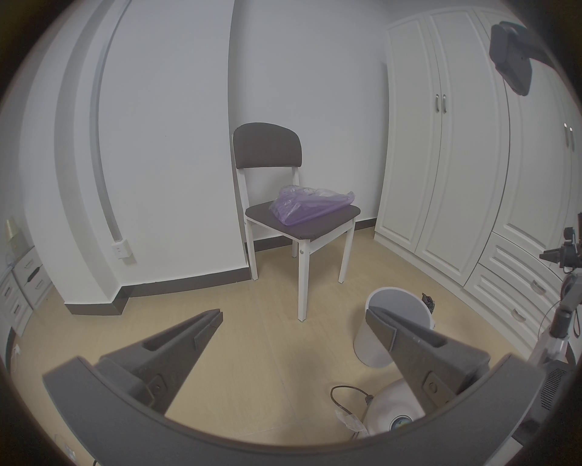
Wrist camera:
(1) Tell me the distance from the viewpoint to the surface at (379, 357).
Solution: Approximately 15.3in
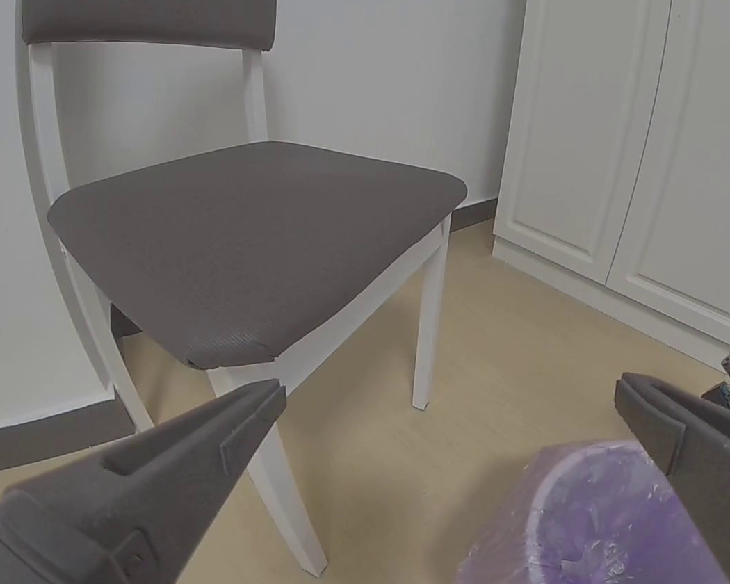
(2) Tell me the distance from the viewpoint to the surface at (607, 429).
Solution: Approximately 23.2in
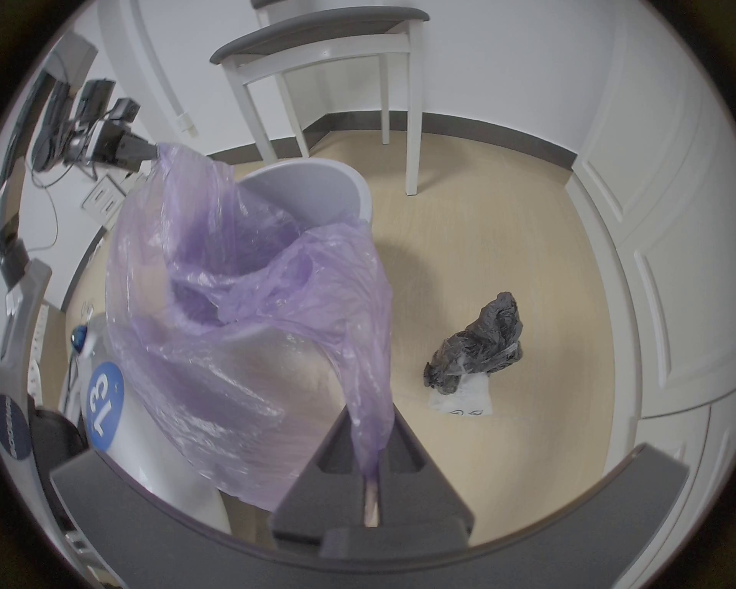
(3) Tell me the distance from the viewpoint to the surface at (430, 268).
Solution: Approximately 15.8in
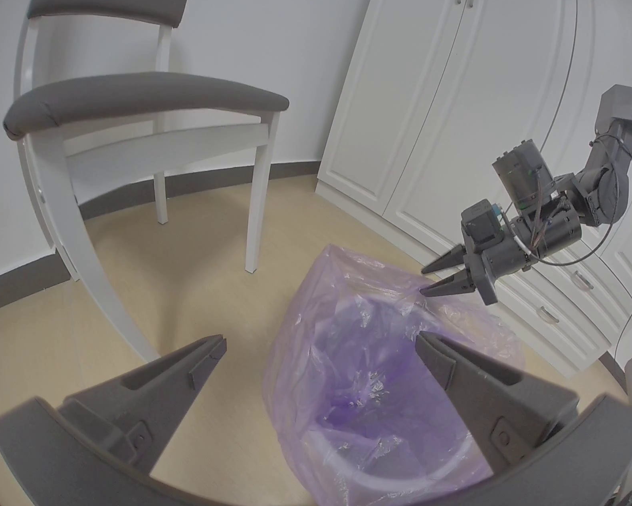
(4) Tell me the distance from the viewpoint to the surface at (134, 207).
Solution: Approximately 23.9in
